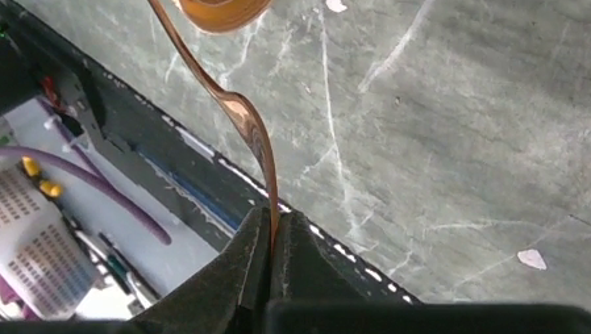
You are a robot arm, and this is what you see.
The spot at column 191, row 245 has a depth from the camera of 0.47 meters.
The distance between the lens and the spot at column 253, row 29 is 0.23 meters.
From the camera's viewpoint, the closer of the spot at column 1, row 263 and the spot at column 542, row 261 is the spot at column 542, row 261.
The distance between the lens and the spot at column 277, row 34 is 0.22 meters.
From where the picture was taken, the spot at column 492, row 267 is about 0.21 meters away.
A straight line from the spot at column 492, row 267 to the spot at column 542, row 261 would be 0.02 meters long.
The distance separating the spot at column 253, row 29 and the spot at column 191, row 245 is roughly 0.28 meters.
